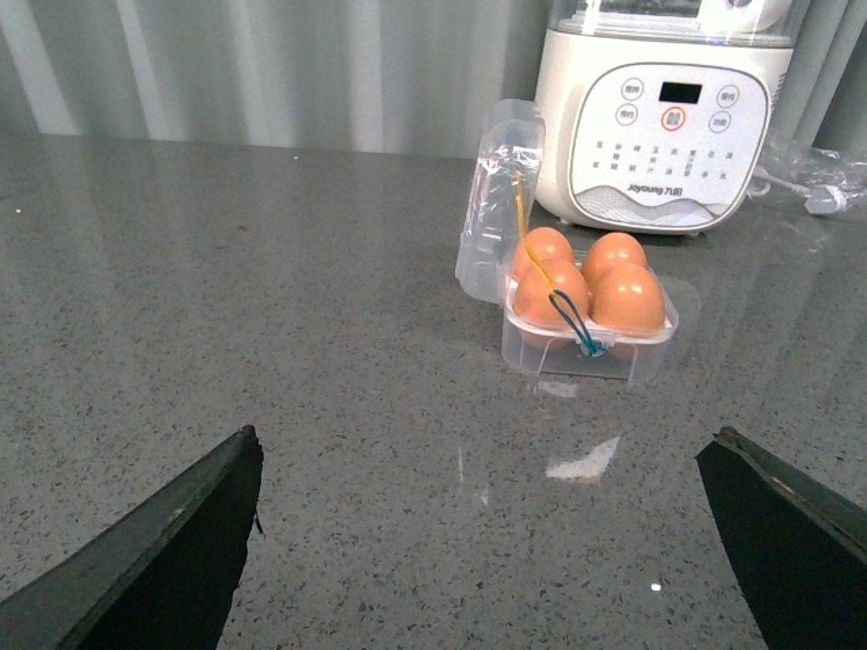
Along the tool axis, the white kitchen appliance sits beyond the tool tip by 385 mm.
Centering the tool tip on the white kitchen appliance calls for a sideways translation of 169 mm to the right.
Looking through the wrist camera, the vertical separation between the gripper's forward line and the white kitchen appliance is 23 mm up.
